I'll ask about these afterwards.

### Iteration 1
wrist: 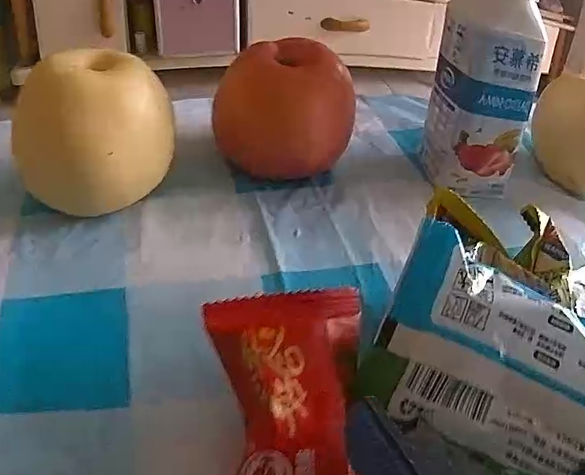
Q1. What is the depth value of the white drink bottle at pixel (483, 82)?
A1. Roughly 22.3 cm.

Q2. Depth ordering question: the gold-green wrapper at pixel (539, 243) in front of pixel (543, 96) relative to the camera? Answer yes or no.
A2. Yes.

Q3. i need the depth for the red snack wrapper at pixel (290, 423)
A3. Roughly 12.7 cm.

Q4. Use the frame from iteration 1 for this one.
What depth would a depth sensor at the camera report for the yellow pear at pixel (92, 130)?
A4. Roughly 18.3 cm.

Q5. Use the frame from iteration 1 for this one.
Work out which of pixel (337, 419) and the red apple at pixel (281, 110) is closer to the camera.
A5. Pixel (337, 419).


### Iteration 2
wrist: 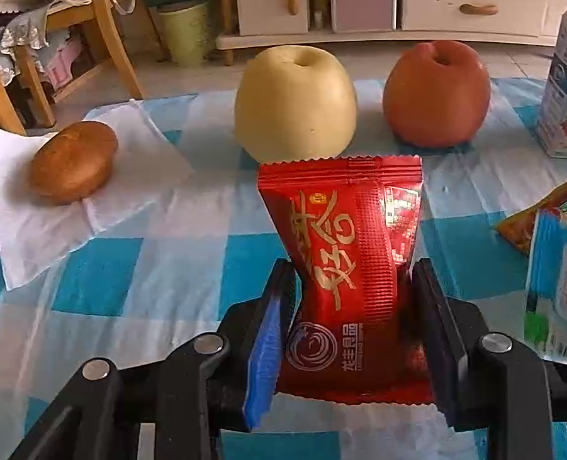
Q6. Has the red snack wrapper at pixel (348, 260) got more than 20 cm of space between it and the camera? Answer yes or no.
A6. No.

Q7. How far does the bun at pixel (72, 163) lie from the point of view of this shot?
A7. Roughly 24.7 cm.

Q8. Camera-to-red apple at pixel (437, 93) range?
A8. Roughly 21.4 cm.

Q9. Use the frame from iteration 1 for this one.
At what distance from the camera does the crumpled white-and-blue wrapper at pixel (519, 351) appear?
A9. Roughly 13.9 cm.

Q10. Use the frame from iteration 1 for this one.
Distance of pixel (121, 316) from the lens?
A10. Roughly 17.9 cm.

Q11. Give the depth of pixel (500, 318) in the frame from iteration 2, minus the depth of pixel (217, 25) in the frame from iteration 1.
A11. -98.8 cm.

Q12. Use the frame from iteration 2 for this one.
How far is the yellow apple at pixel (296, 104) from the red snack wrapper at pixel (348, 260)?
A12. Roughly 12.8 cm.

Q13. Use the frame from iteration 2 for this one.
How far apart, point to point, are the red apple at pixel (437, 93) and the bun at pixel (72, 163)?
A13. Roughly 25.3 cm.

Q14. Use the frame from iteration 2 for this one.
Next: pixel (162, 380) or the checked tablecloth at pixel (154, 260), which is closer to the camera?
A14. Pixel (162, 380).

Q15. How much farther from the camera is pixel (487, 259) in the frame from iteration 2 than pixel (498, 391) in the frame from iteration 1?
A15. 5.0 cm.

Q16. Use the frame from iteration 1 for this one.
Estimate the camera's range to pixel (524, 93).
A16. Roughly 22.8 cm.

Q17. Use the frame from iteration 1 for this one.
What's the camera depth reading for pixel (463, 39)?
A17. Roughly 22.1 cm.

